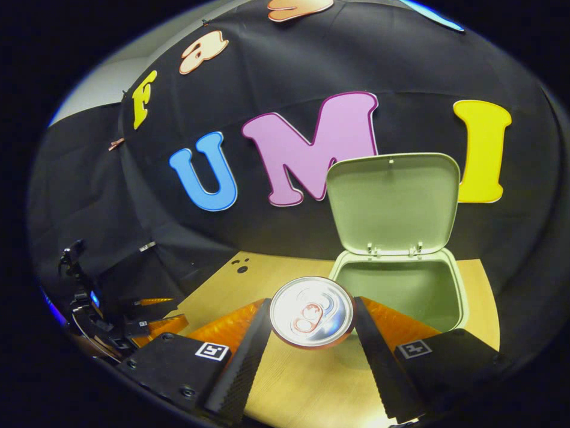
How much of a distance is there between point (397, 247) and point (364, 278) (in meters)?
0.11

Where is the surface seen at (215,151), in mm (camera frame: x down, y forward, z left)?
(-225, 560, 226)

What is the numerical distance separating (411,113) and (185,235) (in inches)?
44.81

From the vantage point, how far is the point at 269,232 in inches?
28.30

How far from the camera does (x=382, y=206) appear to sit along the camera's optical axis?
0.843 feet

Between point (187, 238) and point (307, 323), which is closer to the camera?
point (307, 323)

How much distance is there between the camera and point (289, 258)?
82.7 cm

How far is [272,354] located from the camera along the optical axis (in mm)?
367

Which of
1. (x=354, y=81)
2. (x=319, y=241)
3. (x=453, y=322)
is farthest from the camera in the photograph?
(x=319, y=241)

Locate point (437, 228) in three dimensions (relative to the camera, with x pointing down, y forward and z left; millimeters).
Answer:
(24, 228, -232)

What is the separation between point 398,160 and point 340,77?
26.4 cm

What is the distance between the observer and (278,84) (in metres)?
0.36

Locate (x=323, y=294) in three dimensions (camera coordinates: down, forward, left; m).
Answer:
(0.063, 0.122, -0.025)

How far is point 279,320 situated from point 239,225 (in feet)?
2.21

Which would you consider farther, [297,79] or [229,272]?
[229,272]

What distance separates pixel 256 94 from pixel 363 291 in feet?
1.94

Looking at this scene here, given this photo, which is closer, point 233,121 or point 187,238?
point 233,121

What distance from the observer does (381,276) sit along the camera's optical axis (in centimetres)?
32.4

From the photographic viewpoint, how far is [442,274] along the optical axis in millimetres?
225

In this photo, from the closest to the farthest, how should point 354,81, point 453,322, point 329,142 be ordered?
point 453,322 < point 354,81 < point 329,142

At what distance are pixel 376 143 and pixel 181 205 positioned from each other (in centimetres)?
85.0

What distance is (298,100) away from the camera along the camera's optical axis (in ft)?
1.21

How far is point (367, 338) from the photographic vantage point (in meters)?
0.08
